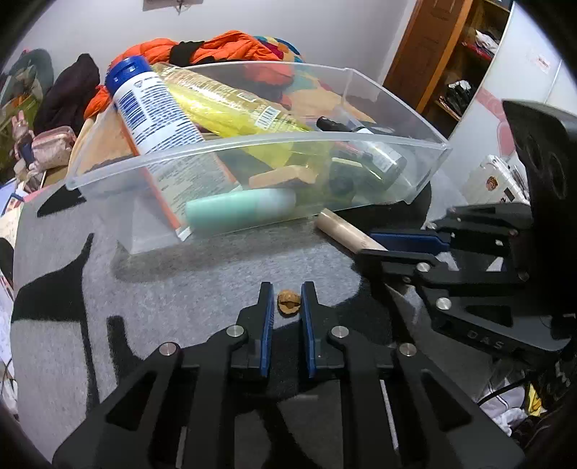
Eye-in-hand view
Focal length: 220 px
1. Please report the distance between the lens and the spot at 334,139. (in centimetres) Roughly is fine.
Roughly 10 cm.
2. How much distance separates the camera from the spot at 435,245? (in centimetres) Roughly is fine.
Roughly 12 cm.
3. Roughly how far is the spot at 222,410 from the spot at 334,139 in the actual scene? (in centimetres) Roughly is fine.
Roughly 12 cm.
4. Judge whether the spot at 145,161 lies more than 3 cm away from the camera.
Yes.
